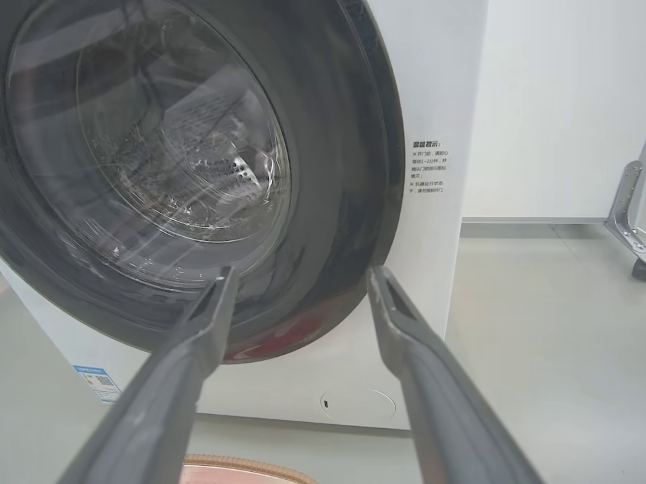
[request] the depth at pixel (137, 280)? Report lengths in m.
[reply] 0.412 m
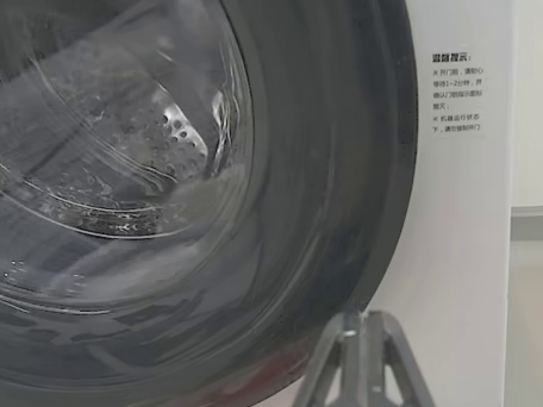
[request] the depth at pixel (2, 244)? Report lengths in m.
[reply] 0.490 m
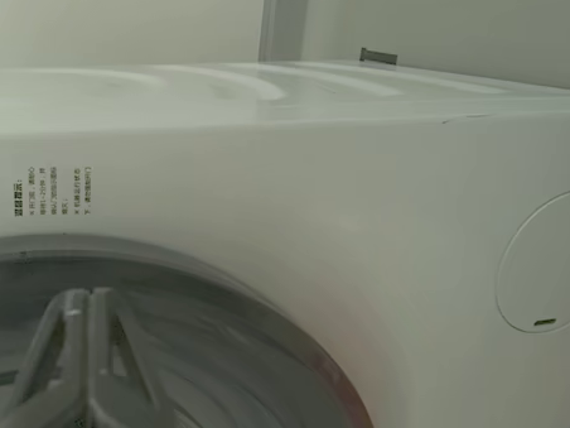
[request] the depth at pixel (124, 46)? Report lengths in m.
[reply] 1.030 m
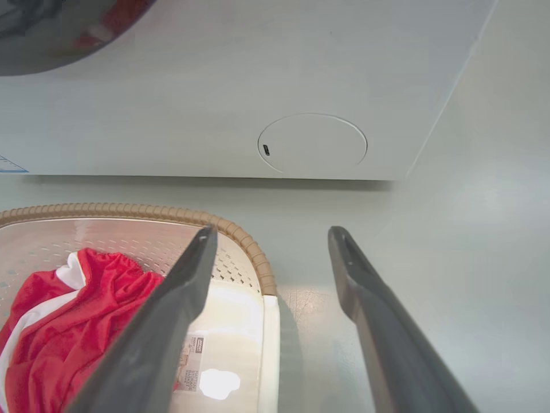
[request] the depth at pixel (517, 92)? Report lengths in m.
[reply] 0.428 m
